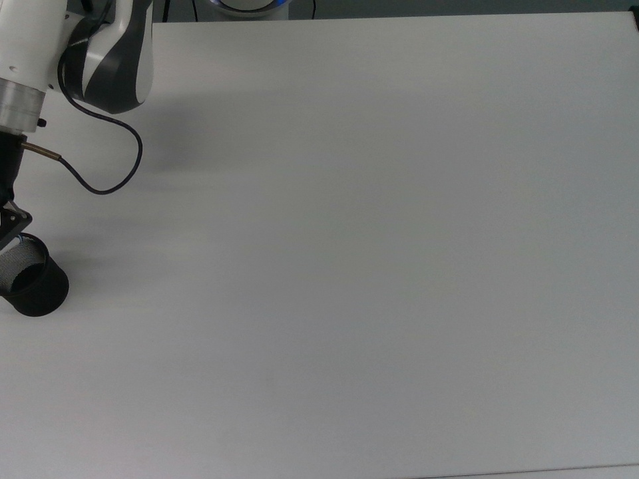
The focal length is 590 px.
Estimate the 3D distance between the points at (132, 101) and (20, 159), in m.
0.148
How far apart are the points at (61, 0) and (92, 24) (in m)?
0.067
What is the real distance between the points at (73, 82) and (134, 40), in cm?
8.7
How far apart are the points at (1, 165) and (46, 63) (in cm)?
11.9
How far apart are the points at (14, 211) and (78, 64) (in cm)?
18.3
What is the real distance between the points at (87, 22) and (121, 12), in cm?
4.4
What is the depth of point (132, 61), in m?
0.689
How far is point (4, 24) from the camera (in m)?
0.592
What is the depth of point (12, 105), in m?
0.612
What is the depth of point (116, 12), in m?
0.687
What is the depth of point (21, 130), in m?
0.648
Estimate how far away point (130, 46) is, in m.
0.683
